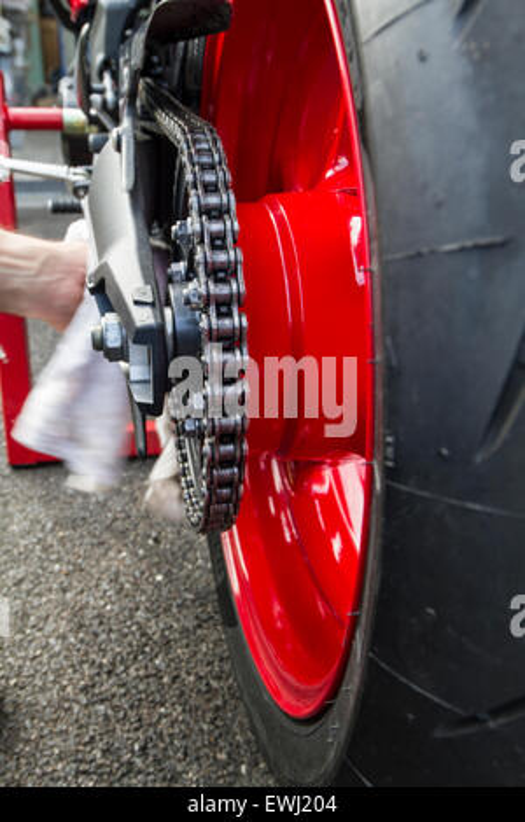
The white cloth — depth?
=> roughly 71.8 centimetres
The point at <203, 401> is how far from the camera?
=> roughly 58.6 centimetres
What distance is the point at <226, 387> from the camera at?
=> roughly 58.3 centimetres
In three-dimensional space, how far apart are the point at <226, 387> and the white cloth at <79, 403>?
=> roughly 16.8 centimetres
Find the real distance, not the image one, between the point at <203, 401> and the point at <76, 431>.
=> roughly 15.9 centimetres
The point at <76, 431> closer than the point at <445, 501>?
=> nope
